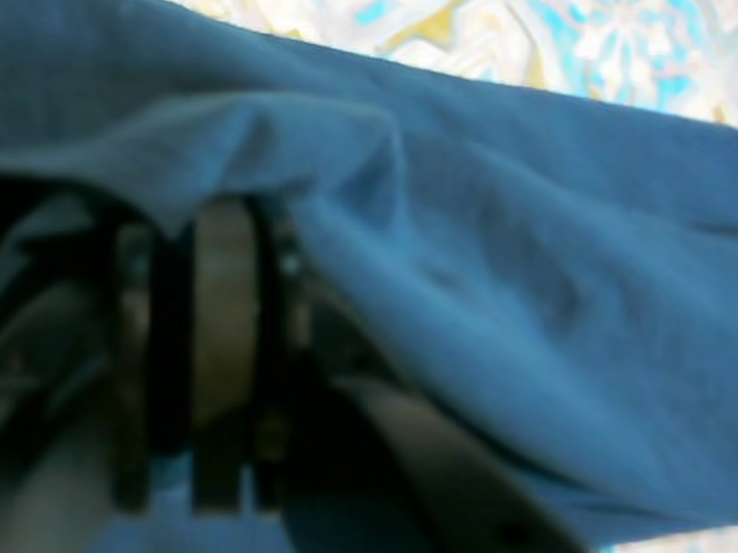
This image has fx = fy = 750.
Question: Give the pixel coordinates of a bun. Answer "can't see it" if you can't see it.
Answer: can't see it

